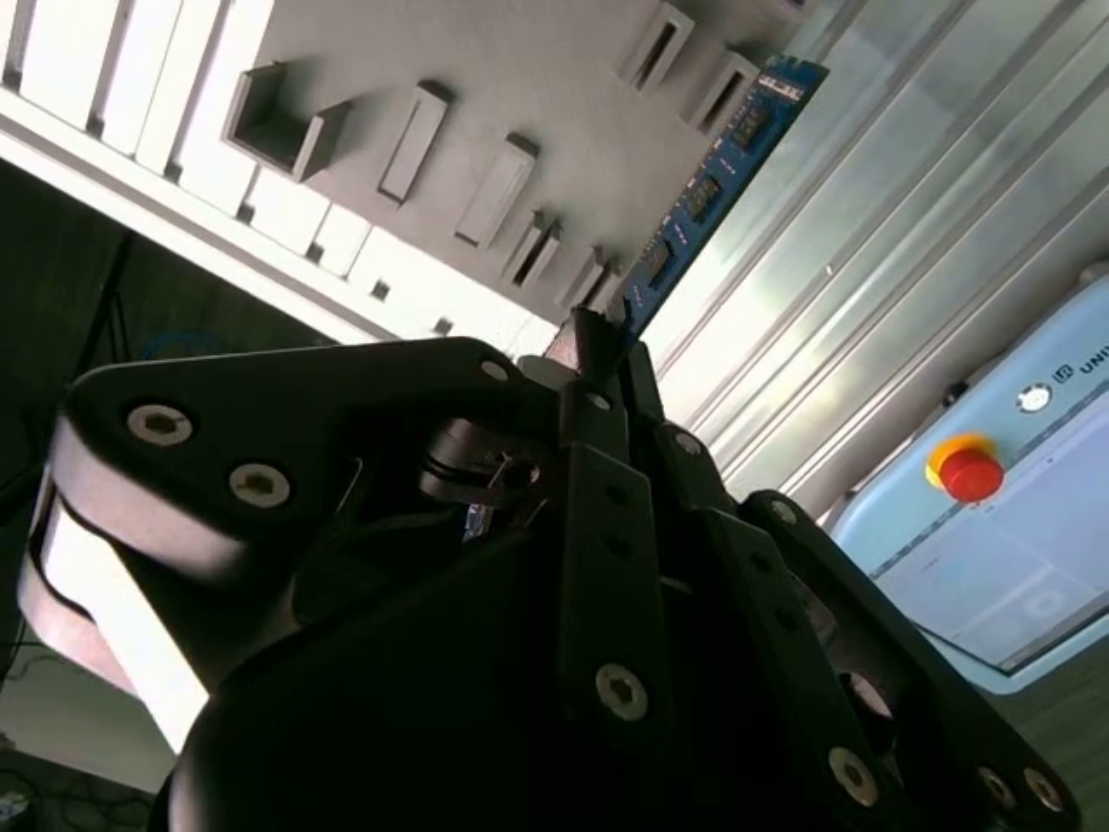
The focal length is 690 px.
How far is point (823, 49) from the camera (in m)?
0.31
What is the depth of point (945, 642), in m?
0.46
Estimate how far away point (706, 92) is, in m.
0.31
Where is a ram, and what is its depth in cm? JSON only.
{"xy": [721, 174], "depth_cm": 15.1}
